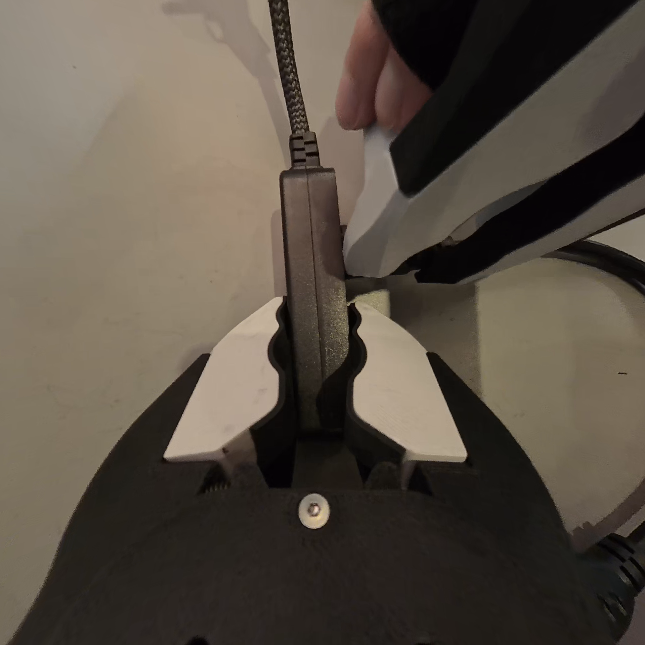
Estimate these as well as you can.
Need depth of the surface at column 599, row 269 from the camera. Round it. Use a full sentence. Along the camera's viewing axis, the surface at column 599, row 269 is 16 centimeters out.
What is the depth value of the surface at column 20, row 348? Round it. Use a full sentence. The surface at column 20, row 348 lies at roughly 14 centimeters from the camera.
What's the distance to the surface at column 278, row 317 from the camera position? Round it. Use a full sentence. The surface at column 278, row 317 sits 11 centimeters from the camera.
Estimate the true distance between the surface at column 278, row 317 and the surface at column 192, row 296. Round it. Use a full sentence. A straight line from the surface at column 278, row 317 to the surface at column 192, row 296 would be 6 centimeters long.
